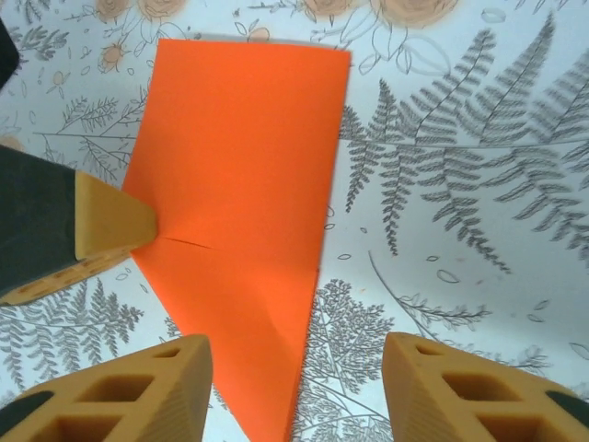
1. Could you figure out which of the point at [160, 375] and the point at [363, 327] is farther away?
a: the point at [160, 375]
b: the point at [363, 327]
b
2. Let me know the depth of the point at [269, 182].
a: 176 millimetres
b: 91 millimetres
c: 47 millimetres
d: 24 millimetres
a
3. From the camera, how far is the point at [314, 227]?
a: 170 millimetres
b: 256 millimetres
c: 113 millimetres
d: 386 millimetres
a
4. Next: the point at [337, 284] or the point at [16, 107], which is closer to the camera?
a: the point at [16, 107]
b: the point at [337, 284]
b
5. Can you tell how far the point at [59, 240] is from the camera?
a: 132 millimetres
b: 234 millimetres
a
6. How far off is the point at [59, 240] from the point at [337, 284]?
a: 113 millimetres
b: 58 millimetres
a
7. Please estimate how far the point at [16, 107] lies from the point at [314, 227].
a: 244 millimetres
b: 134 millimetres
a
